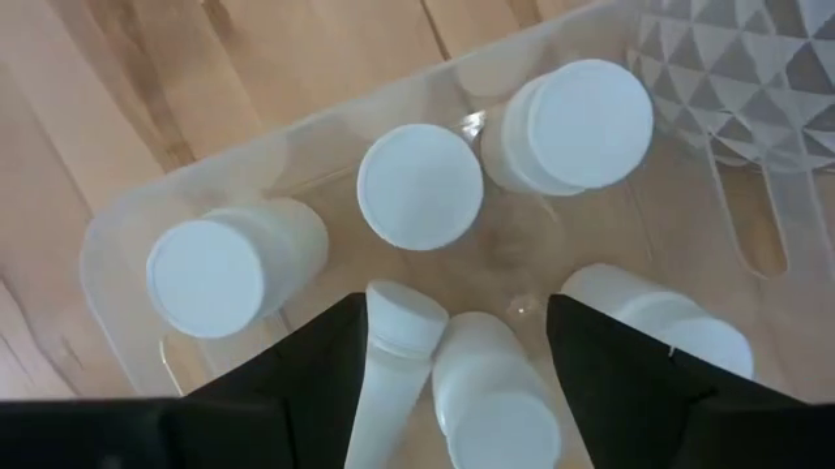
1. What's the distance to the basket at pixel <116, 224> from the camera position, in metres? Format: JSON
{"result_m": 0.195}
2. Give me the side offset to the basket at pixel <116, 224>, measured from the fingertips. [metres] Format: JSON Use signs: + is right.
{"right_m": -0.152}
